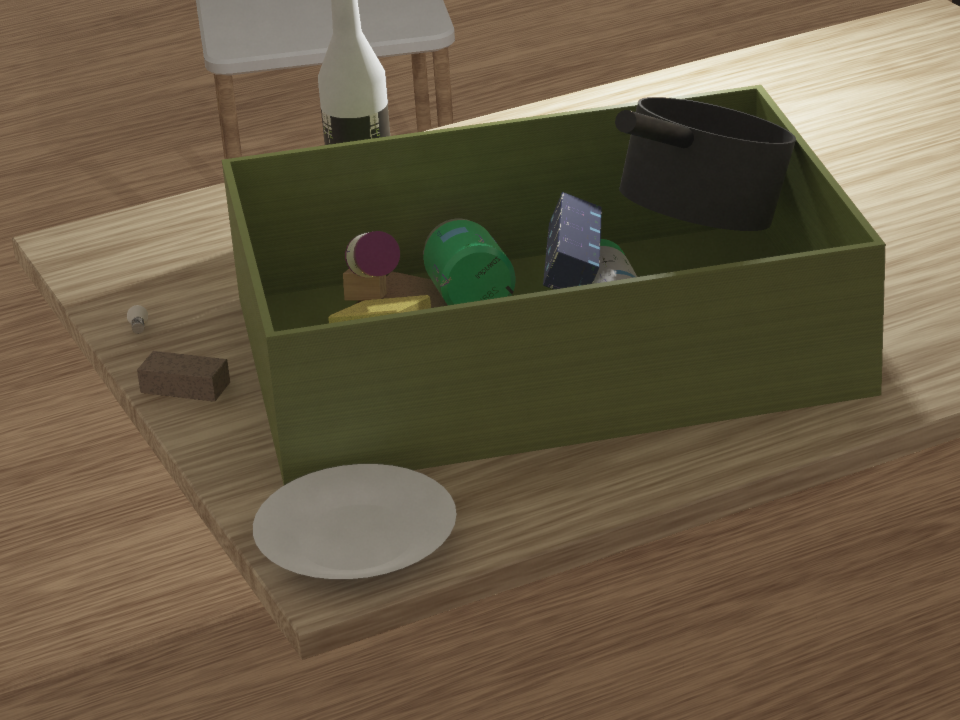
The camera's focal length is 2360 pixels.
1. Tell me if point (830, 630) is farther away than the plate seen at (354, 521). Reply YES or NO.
YES
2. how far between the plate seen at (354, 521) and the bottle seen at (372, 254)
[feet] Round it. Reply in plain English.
Measured in 3D, the distance from the plate seen at (354, 521) to the bottle seen at (372, 254) is 1 foot.
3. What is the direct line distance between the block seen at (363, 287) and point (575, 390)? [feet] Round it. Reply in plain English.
The segment joining the block seen at (363, 287) and point (575, 390) has a length of 1 foot.
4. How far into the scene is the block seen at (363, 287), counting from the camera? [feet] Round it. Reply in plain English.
The block seen at (363, 287) is at a depth of 8 feet.
